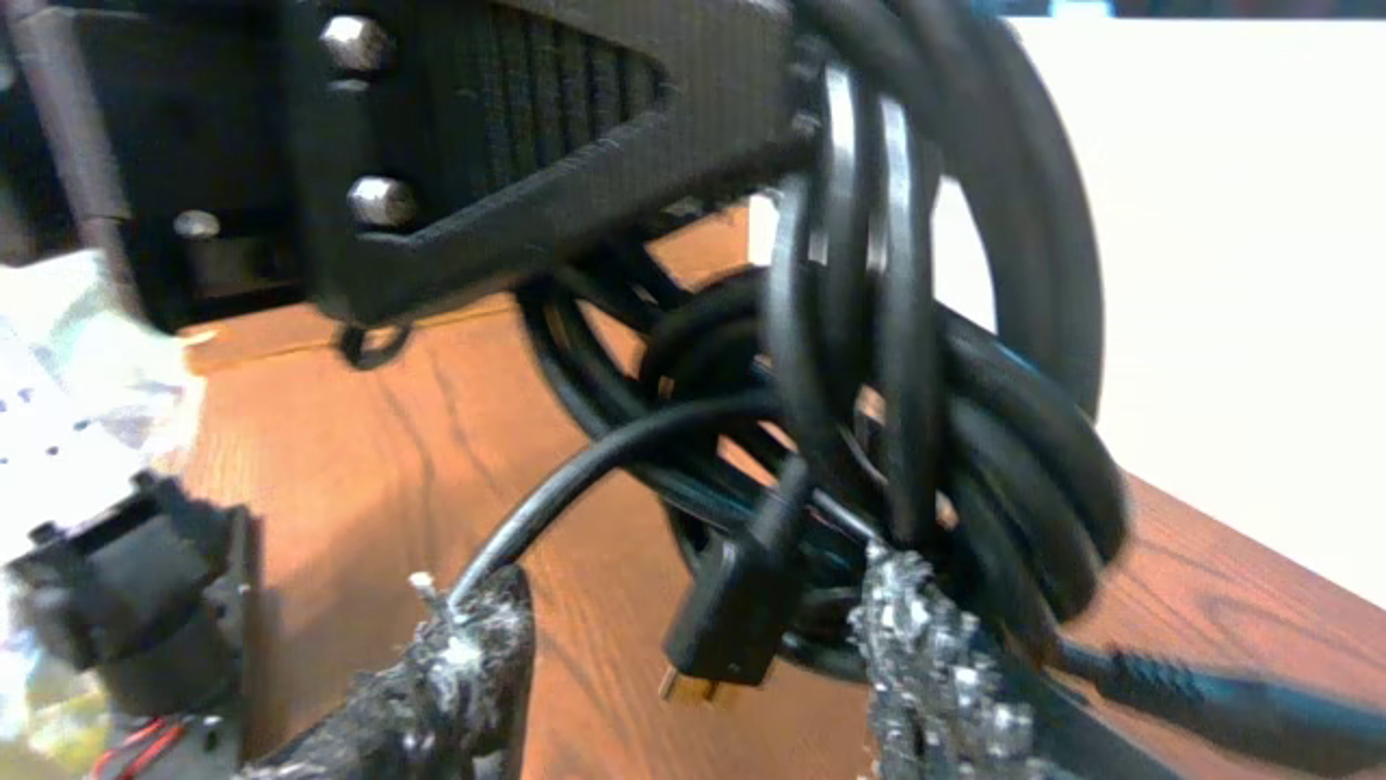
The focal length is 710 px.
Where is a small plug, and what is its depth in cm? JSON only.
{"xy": [739, 605], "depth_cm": 9.2}
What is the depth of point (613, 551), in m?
0.58
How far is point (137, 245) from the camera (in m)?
0.10
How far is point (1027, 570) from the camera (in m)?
0.08
